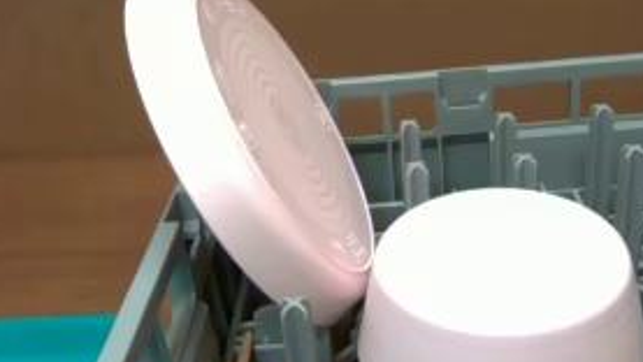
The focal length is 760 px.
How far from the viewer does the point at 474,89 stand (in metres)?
0.46

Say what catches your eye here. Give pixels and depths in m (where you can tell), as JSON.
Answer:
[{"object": "white plate", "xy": [247, 135], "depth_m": 0.295}, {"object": "grey dish rack", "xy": [590, 103]}, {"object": "white bowl", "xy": [504, 312], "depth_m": 0.259}]

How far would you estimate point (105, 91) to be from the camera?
2.138 ft

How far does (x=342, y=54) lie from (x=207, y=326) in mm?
330

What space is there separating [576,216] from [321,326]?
0.12m

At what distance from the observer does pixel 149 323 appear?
0.901 ft

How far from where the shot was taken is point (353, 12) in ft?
1.96

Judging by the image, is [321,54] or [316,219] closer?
[316,219]

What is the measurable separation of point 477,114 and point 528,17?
163 millimetres

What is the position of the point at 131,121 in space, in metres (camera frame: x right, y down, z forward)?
(-0.164, -0.052, 0.661)

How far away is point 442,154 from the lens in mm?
475

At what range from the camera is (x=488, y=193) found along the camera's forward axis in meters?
0.33

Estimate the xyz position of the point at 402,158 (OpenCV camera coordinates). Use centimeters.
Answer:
(4.8, -1.3, 43.8)

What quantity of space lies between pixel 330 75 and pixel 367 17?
0.190 feet

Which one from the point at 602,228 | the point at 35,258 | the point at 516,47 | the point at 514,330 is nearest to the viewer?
the point at 514,330

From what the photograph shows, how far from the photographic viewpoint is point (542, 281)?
10.61 inches

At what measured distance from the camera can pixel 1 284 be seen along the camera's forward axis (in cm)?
49.2

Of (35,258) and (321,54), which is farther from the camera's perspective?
(321,54)
